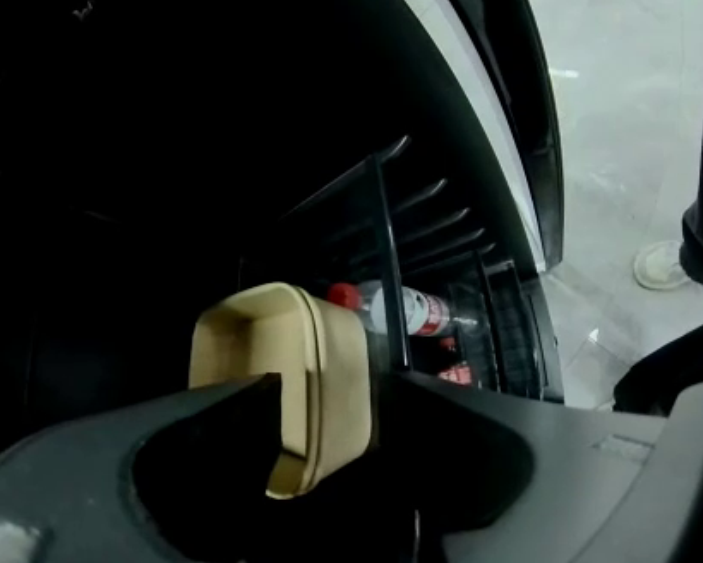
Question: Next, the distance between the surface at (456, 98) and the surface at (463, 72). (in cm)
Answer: 1.8

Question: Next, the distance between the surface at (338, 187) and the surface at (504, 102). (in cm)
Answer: 15.1

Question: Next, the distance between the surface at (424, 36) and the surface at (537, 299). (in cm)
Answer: 68.1

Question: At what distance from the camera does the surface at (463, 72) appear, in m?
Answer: 0.134

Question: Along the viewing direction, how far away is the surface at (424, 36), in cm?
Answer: 10.8

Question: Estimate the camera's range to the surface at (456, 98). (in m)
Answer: 0.149

